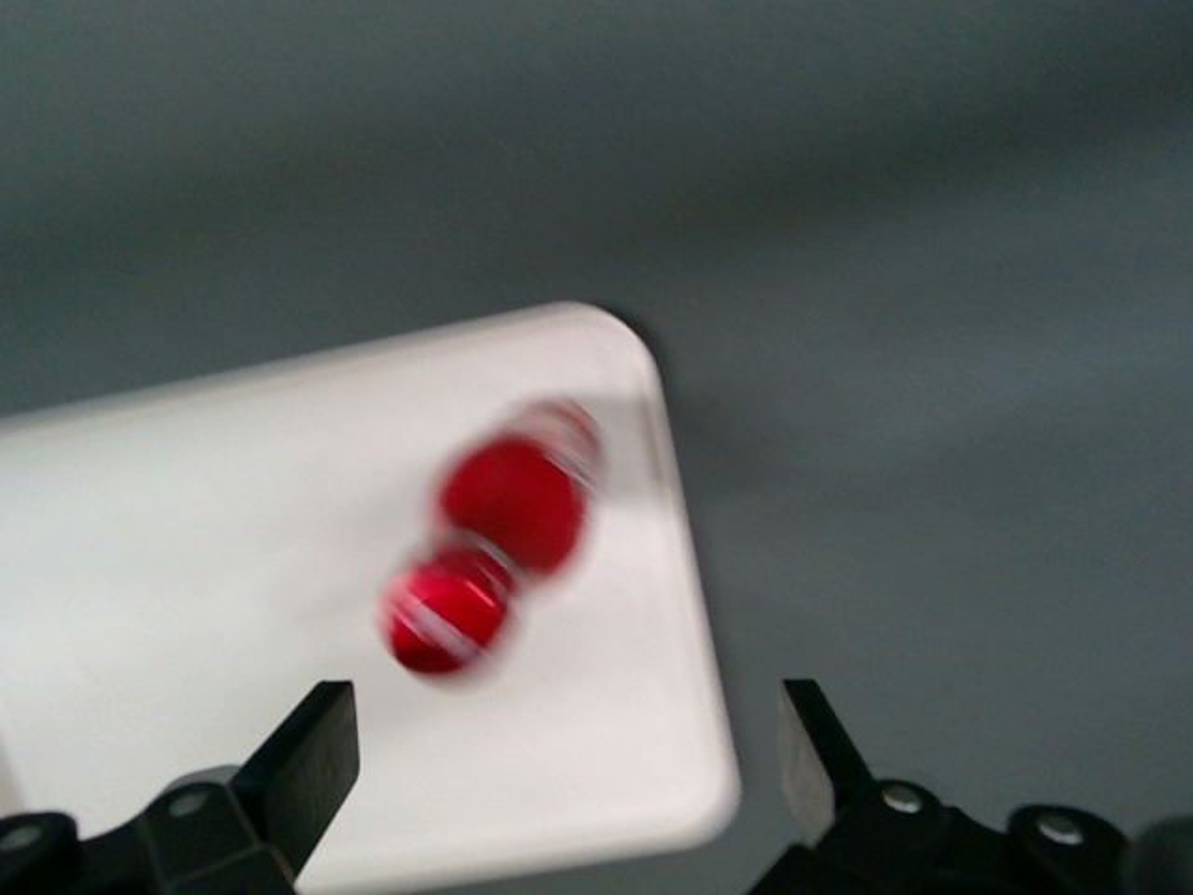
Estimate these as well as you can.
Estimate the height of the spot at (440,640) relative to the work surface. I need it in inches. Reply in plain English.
It's 5.8 inches up.
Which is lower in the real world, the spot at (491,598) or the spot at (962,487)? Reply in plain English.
The spot at (962,487) is lower.
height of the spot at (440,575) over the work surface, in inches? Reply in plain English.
It's 5.7 inches up.
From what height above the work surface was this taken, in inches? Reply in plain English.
It's 12.3 inches up.
